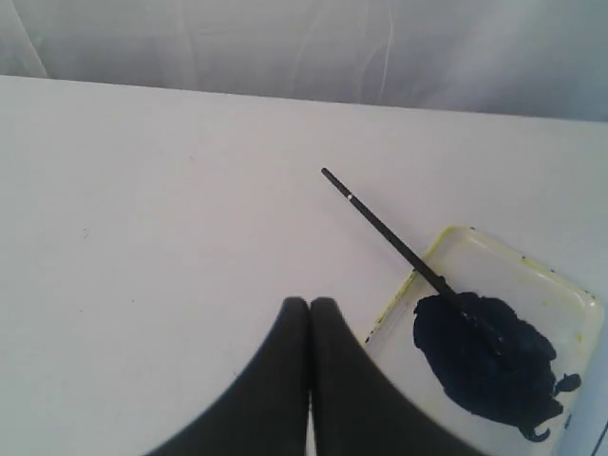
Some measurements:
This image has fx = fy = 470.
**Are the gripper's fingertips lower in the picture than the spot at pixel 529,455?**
no

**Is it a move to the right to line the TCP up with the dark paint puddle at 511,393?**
yes

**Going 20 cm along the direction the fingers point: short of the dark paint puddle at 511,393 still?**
yes

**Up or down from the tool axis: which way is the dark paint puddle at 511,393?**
down

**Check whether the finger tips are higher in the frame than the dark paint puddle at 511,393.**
yes

